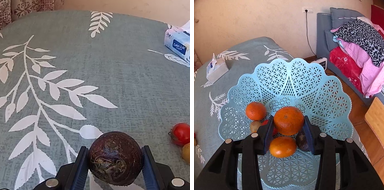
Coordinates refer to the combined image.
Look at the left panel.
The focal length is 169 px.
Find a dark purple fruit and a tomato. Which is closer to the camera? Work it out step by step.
Dark purple fruit: pixel (115, 158), depth ≈ 10.0 cm
Tomato: pixel (183, 133), depth ≈ 16.7 cm
Depths: 10.0 < 16.7
Closer: dark purple fruit
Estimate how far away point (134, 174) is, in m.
0.103
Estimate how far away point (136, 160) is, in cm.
10.3
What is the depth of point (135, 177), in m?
0.105
